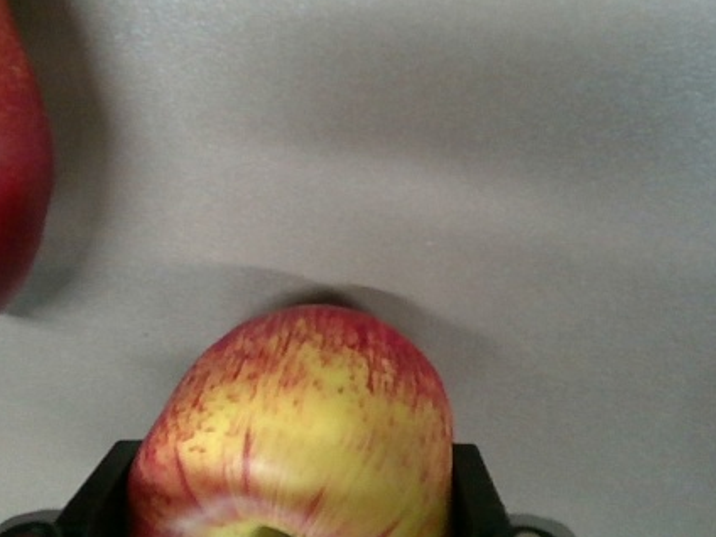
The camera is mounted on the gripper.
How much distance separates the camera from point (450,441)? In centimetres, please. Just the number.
14.2
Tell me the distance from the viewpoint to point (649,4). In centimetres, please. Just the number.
14.4
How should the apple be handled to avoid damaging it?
Hold it gently but securely, as excessive pressure may bruise it.
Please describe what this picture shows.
A red and yellow apple is held between the black jaws of a gripper above a plain grey surface, with part of another red object visible at the left edge.
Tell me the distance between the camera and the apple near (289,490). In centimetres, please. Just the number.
11.8
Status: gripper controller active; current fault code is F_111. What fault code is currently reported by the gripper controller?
The current fault code is F_111.
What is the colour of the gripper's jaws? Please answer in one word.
Black
